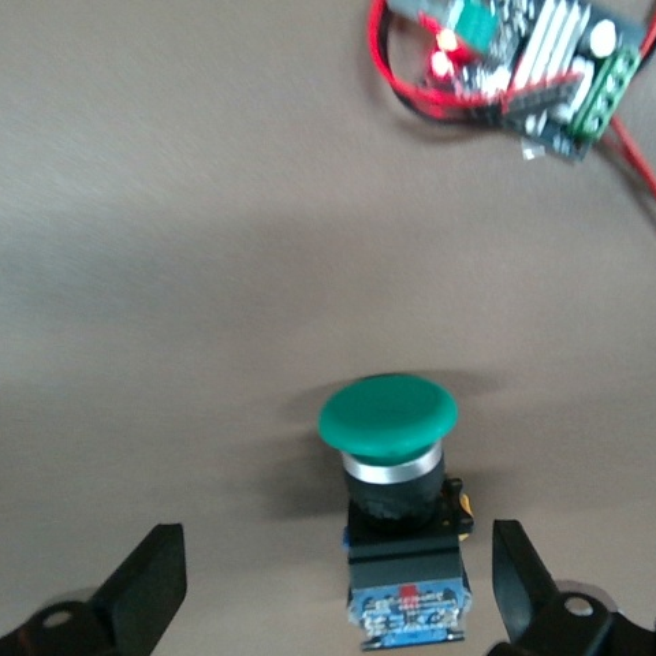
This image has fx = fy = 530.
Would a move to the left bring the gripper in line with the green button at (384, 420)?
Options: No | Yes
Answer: No
